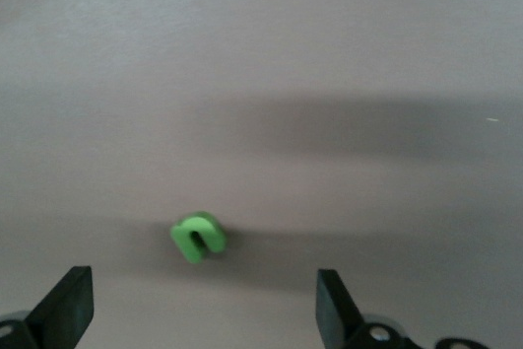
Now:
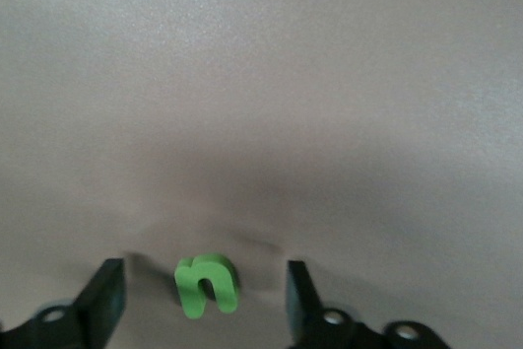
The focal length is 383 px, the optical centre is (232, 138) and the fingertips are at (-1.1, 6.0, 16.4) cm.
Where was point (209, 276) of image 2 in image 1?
[196, 230]
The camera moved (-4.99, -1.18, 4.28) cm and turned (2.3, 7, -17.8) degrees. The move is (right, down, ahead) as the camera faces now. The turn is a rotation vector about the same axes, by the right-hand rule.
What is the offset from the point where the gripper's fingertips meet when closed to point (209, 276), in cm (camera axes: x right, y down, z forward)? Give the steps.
In image 1: (196, 230)
Lens distortion: small
Corrected for the turn = (196, 230) rotated by (-2.3, -7, 17.8) degrees = (118, 225)
Shift in x = 118 - 209 = -91 px
Pixels from centre = 118 - 232 = -114 px
Depth = (focal length × move right - pixels from centre × move ahead) / shift = (383 × (-4.99) - (-114) × 4.28) / (-91) = (-1911.17 - (-487.92)) / (-91) = -1423.25 / (-91) = 15.6 cm
Right of the camera = (x - centre x) × depth / focal length = (209 - 232) × 15.6 / 383 = -0.9 cm
Down from the camera = (y - centre y) × depth / focal length = (276 - 138) × 15.6 / 383 = 5.6 cm
From the fingertips = (right, down, depth) - fingertips = (-0.9, 5.6, 15.6) - (-1.1, 6.0, 16.4) = (0.2, -0.4, -0.8) cm
Is that point where the fingertips would close? yes
